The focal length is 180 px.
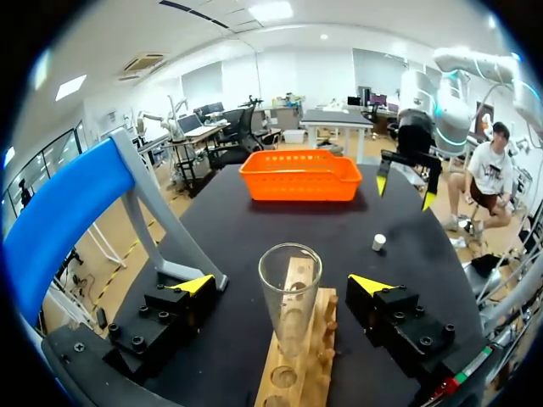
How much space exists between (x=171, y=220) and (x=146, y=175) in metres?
0.066

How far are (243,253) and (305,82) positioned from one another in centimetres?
509.0

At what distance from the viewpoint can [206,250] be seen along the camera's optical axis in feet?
1.117

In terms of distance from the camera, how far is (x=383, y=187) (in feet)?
0.979

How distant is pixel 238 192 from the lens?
1.681 feet

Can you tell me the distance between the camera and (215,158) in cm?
174.5

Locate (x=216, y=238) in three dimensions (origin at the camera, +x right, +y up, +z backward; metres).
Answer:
(-0.136, -0.057, -0.367)

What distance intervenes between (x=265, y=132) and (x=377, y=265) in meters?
2.511

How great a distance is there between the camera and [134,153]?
148 mm

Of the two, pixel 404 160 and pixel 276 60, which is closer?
pixel 404 160

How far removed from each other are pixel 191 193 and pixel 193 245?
2125 mm

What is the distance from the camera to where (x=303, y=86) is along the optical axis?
3.964 m

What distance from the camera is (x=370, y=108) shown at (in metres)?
3.680

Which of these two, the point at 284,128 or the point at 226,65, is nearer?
the point at 284,128

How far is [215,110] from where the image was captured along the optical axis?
4.657 meters

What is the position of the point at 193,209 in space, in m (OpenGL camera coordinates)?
(-0.245, 0.009, -0.466)
